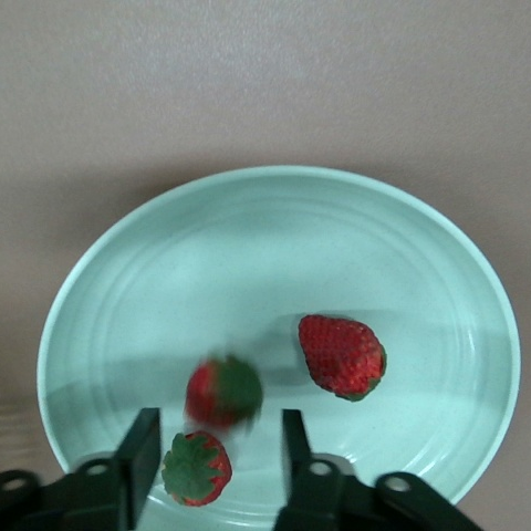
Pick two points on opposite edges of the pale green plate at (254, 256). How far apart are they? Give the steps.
Real size ≈ 18.8 cm
Edge pixels: (38, 382), (512, 311)
Apparent size = sqrt((512 - 38)^2 + (382 - 311)^2) = 479 px
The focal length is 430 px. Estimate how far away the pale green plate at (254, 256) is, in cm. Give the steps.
Distance from the camera = focal length * real size / apparent size = 430 * 18.8 / 479 = 16.9 cm
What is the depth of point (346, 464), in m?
0.116
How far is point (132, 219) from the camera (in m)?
0.150
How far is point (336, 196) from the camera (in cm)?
15.6
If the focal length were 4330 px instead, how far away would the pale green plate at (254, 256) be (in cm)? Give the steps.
Distance from the camera = focal length * real size / apparent size = 4330 * 18.8 / 479 = 169.9 cm
